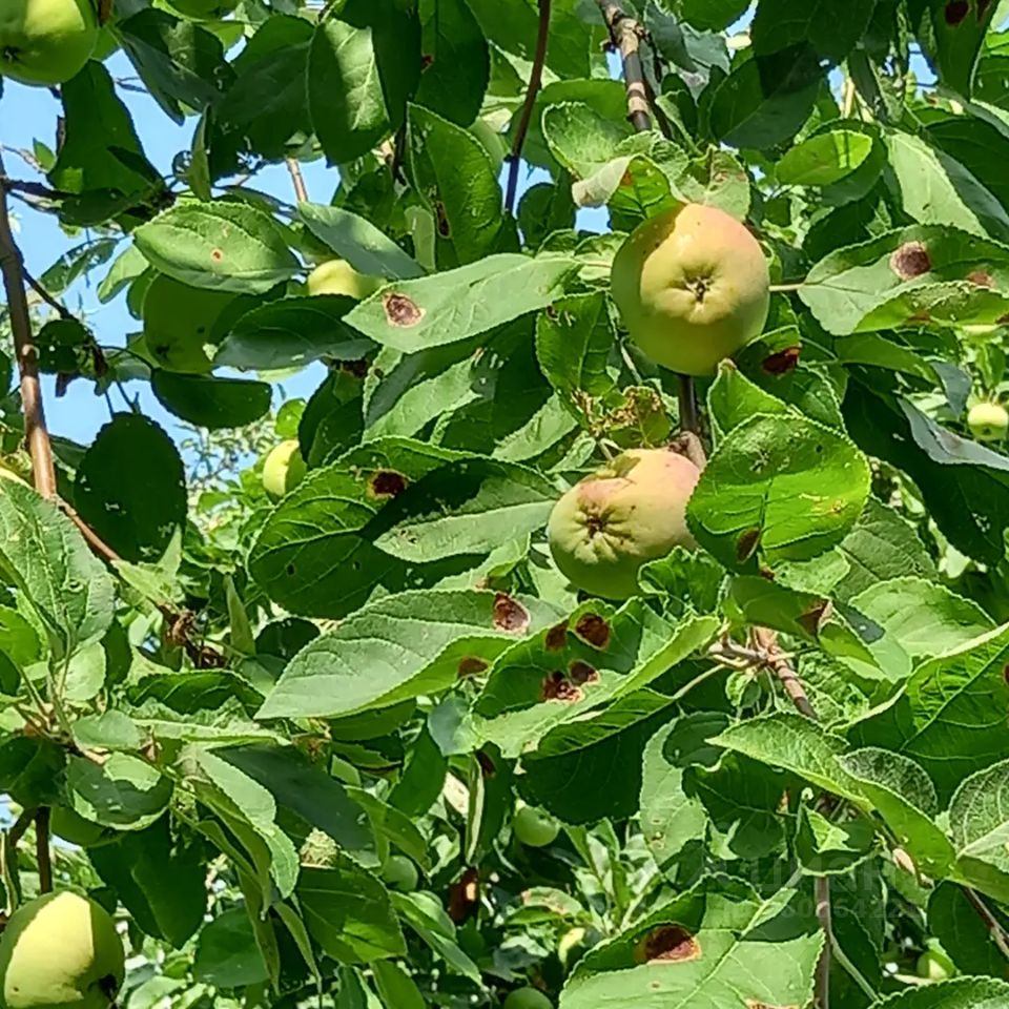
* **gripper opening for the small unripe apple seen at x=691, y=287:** 48 mm
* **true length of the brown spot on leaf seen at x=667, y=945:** 16 mm
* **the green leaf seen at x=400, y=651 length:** 83 mm
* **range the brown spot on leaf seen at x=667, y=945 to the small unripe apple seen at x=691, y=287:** 182 mm
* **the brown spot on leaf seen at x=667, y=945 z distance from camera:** 643 mm
